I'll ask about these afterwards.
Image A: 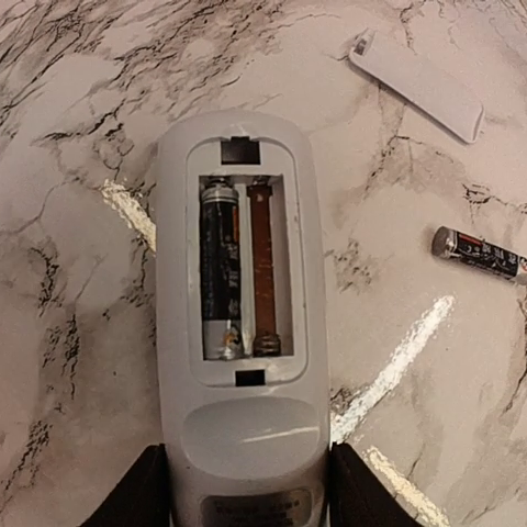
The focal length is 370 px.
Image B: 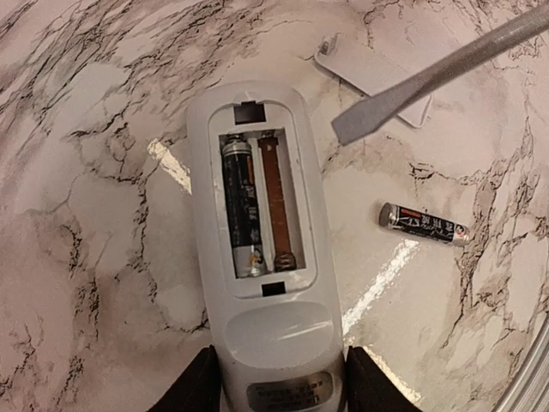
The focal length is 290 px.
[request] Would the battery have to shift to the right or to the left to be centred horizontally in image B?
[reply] left
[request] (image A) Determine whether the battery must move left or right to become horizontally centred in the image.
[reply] left
